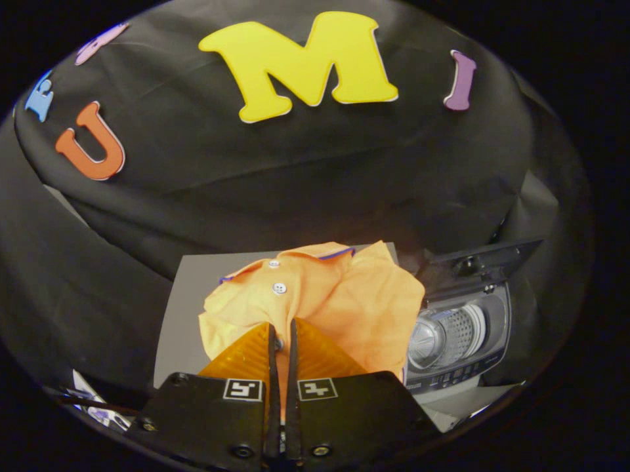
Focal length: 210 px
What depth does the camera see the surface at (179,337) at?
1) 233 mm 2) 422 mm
1)

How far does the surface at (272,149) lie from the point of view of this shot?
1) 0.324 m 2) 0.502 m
2)

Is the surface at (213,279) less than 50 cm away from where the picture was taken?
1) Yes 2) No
1)

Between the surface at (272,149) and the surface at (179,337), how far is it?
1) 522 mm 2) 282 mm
1)

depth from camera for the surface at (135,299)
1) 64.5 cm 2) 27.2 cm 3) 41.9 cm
1)

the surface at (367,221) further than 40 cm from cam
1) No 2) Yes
2)

